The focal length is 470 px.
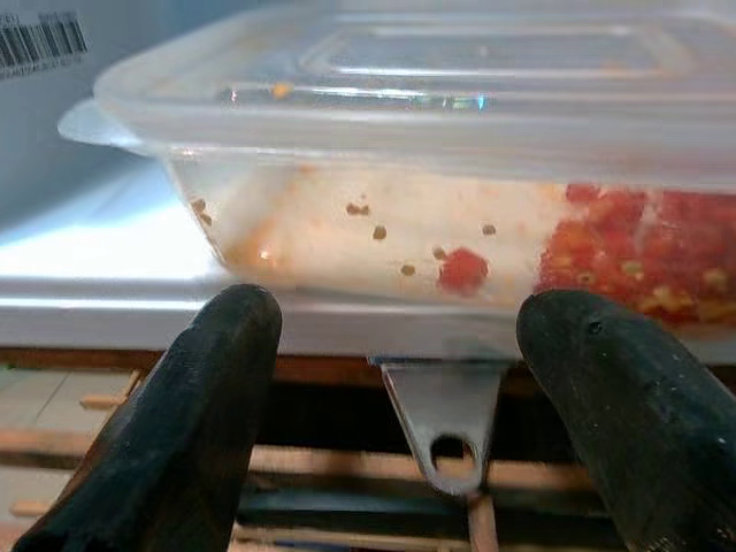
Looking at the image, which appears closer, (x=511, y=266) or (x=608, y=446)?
(x=608, y=446)

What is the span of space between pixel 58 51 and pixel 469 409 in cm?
22.2

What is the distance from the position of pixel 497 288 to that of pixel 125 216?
0.443 ft

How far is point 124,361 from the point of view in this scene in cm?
15.4

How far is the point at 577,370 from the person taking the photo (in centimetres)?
7.8

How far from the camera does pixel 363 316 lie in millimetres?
128

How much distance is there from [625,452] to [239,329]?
6.2cm

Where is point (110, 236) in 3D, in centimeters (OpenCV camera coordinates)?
(-9.0, -1.3, 16.2)

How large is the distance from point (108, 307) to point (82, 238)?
0.037m

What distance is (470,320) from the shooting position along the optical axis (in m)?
0.125

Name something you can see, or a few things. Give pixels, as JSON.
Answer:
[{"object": "container", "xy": [460, 196]}]

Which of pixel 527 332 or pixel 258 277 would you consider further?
pixel 258 277

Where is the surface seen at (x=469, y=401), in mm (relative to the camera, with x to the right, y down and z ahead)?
(27, 35, 125)

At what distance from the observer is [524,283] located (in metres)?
0.121

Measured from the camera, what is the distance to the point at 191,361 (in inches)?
2.63

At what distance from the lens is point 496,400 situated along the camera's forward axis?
12.5 cm

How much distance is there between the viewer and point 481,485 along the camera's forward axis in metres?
0.114
